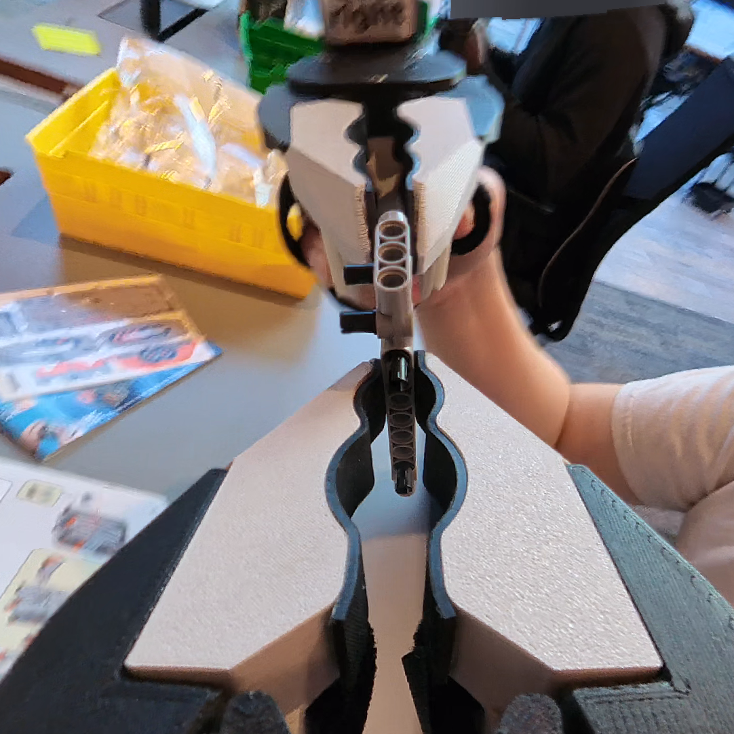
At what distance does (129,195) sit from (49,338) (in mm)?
164

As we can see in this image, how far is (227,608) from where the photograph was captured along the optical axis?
71mm

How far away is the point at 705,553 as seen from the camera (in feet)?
1.167

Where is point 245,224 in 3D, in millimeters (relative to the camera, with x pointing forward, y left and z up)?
(582, 119, 140)

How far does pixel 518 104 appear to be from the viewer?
107.6 cm

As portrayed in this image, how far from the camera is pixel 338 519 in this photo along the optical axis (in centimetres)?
8.4

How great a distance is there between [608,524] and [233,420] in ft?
1.447

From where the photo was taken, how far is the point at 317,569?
0.075 m

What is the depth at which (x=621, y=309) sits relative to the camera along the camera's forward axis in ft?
7.712

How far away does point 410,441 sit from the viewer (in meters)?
0.140

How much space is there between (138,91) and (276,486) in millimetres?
664

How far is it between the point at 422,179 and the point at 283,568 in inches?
4.66

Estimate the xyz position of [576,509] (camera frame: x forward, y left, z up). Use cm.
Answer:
(8.2, -3.3, -2.3)

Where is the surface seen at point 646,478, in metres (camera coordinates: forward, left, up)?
(0.395, -0.216, -0.087)

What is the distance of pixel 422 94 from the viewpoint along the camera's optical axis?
0.220 metres

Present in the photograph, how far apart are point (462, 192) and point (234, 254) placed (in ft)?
1.570

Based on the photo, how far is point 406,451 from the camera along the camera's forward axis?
0.144 meters
